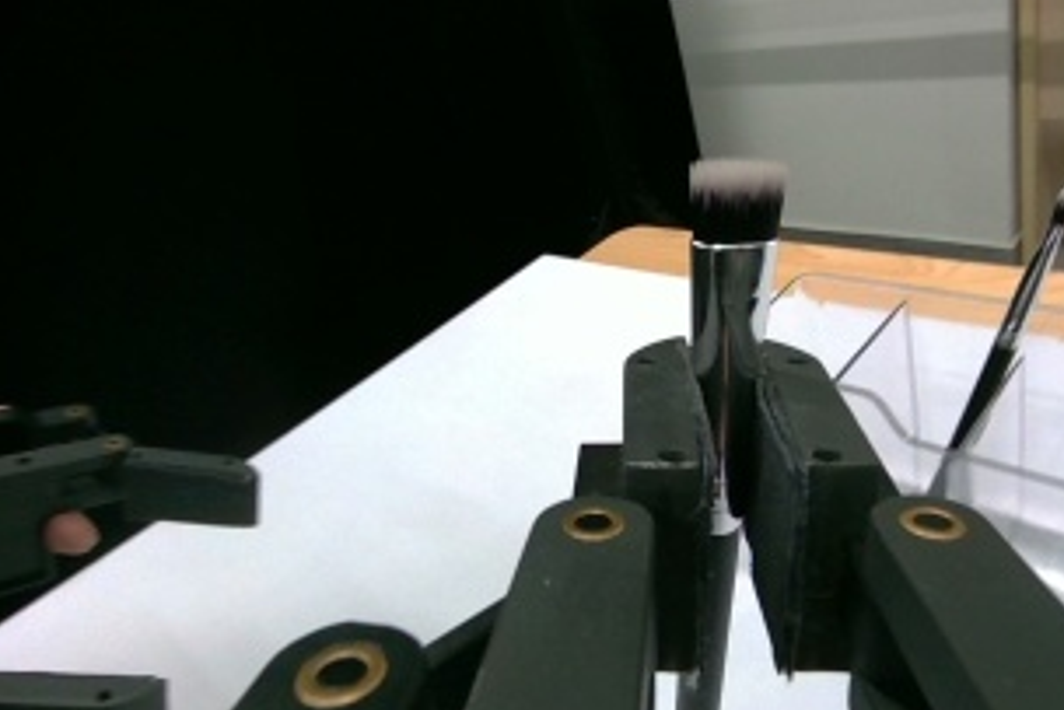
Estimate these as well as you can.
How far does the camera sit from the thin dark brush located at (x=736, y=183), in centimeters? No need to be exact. 9 cm
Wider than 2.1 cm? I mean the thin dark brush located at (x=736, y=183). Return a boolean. False
